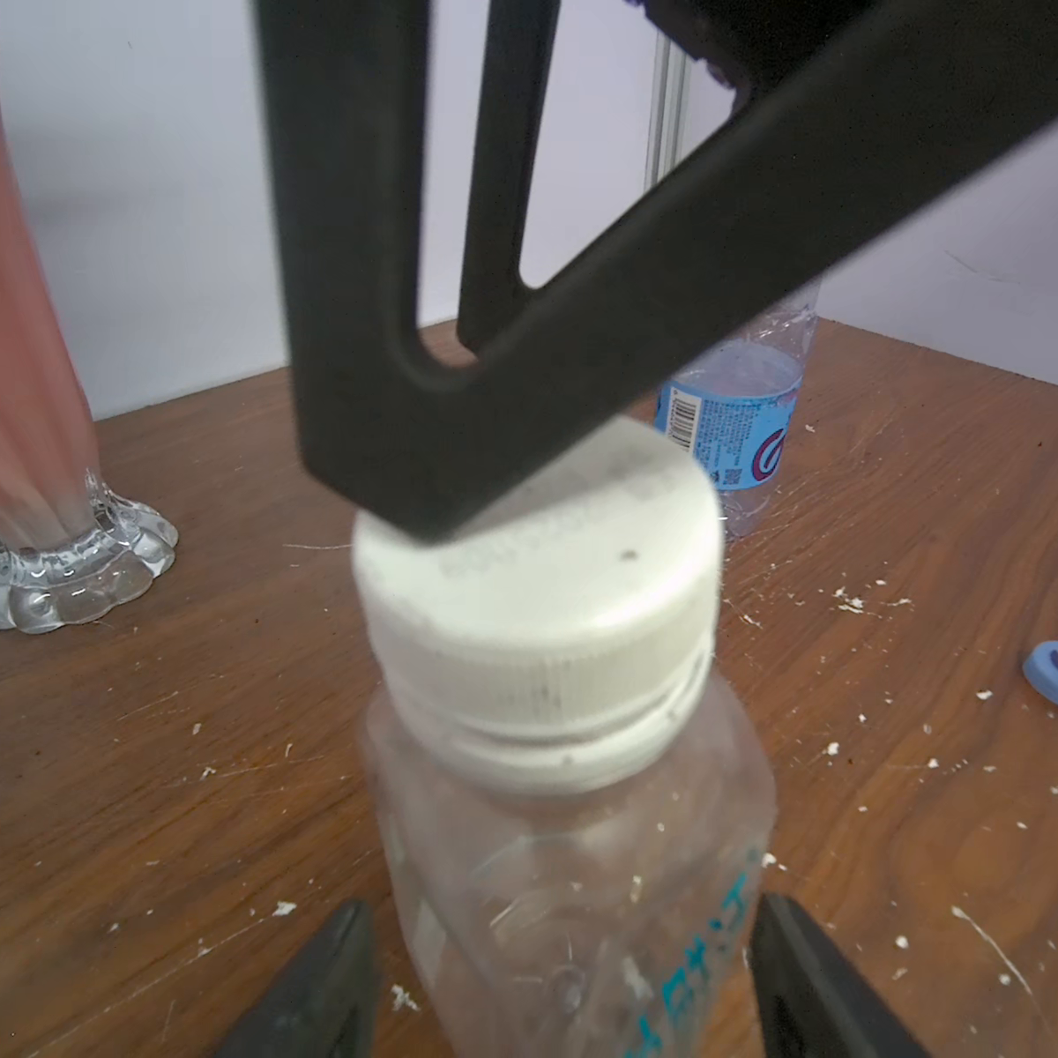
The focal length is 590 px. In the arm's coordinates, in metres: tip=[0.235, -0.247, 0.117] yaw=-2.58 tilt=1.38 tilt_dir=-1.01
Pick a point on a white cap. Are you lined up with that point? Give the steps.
White cap: pixel (538, 595)
Going straight down, the gripper lands at: (553, 913)
Offset right in the picture ≈ -0.002 m
Offset up in the picture ≈ 0.002 m
Picture right, in the arm's axes = (cos(yaw), sin(yaw)) = (cos(-2.58), sin(-2.58)) = (-0.846, -0.533)
Picture up, in the arm's axes = (-sin(yaw), cos(yaw)) = (0.533, -0.846)
Move = offset right * picture right + offset up * picture up = -0.002 * (-0.846, -0.533) + 0.002 * (0.533, -0.846) = (0.003, -0.001) m
Target = tip + move = (0.235, -0.247) + (0.003, -0.001) = (0.238, -0.248) m
Length of the move = sqrt(0.003^2 + (-0.001)^2) = 0.003 m
Lined up (within 0.02 m)? 0.003 < 0.02, so yes
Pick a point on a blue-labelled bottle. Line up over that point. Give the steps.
Blue-labelled bottle: pixel (741, 421)
Going straight down, the gripper lands at: (553, 913)
Offset right in the picture ≈ 0.094 m
Offset up in the picture ≈ 0.232 m
Picture right, in the arm's axes = (cos(yaw), sin(yaw)) = (cos(-2.58), sin(-2.58)) = (-0.846, -0.533)
Picture up, in the arm's axes = (-sin(yaw), cos(yaw)) = (0.533, -0.846)
Move = offset right * picture right + offset up * picture up = 0.094 * (-0.846, -0.533) + 0.232 * (0.533, -0.846) = (0.044, -0.246) m
Target = tip + move = (0.235, -0.247) + (0.044, -0.246) = (0.279, -0.493) m
Length of the move = sqrt(0.044^2 + (-0.246)^2) = 0.250 m
Lined up before moving (within 0.02 m)? 0.250 >= 0.02, so no
